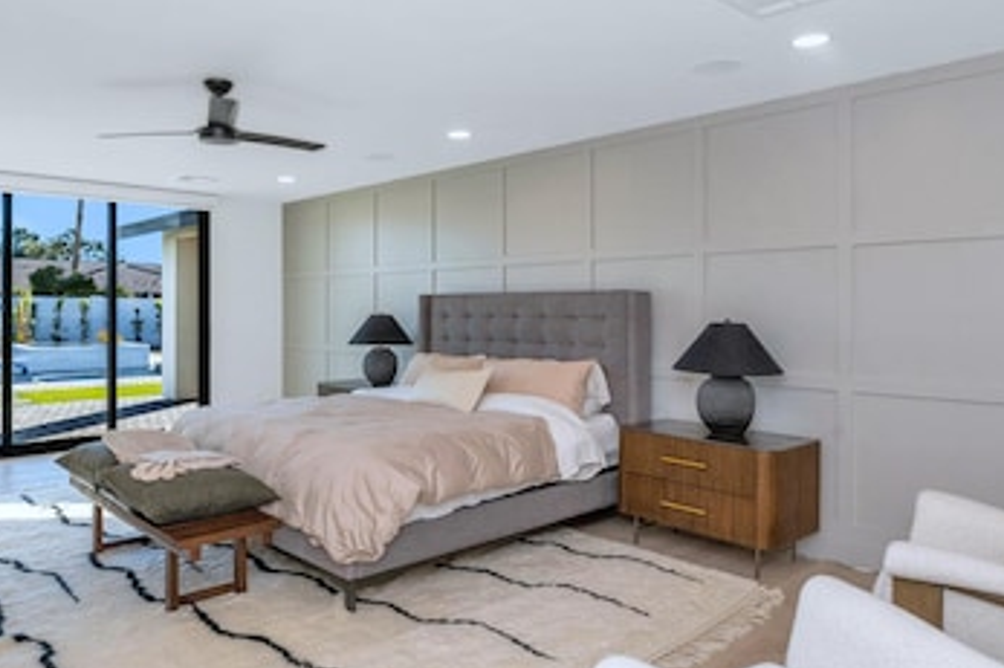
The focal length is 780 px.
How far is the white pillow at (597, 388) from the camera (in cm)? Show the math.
Opposite edges: (595, 359), (595, 416)
True size ≈ 35.6 cm
Size in the image = 416 - 359 = 57 px
Depth = focal length × true size / size in the image = 780 × 35.6 / 57 = 487.2 cm
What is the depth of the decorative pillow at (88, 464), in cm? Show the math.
Opposite edges: (70, 475), (105, 443)
True size ≈ 24.4 cm
Size in the image = √((105 - 70)² + (475 - 443)²) = 47 px
Depth = focal length × true size / size in the image = 780 × 24.4 / 47 = 404.9 cm
